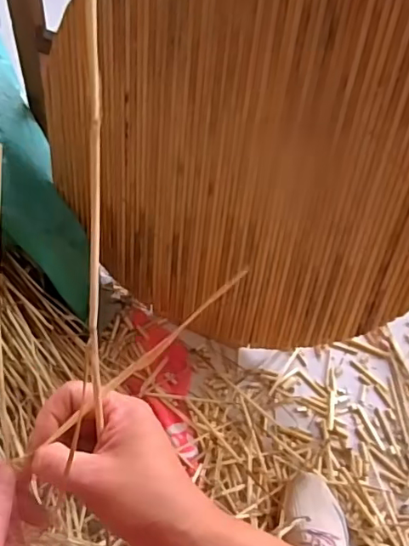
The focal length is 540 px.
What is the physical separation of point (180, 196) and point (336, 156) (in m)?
0.214

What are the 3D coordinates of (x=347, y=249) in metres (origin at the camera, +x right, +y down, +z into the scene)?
(0.181, -0.025, 0.743)

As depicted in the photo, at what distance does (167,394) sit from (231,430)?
11.5cm

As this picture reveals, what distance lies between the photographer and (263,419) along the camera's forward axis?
84.4cm

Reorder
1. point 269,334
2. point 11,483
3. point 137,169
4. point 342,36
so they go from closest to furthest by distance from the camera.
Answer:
1. point 11,483
2. point 342,36
3. point 137,169
4. point 269,334

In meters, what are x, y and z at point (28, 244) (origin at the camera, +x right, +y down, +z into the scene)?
(-0.281, -0.043, 0.843)

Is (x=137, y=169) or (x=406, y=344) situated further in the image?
(x=406, y=344)

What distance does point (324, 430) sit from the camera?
2.778ft

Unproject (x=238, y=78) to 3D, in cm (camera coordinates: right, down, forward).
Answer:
(3.5, -22.0, 67.3)

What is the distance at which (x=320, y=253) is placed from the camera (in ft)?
2.489

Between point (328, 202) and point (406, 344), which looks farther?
point (406, 344)

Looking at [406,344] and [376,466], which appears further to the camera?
[406,344]

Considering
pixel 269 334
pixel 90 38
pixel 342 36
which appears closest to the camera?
pixel 342 36

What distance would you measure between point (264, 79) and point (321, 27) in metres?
0.078

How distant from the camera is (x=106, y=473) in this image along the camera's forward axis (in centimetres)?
28.0

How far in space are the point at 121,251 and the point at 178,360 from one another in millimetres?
195

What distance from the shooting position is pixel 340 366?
915 mm

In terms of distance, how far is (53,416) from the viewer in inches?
12.37

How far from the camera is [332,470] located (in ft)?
2.689

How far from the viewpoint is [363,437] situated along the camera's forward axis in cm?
85.5

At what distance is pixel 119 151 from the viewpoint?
0.766m

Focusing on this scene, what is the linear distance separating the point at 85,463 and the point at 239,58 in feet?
1.707

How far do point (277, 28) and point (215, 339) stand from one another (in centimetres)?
46.4
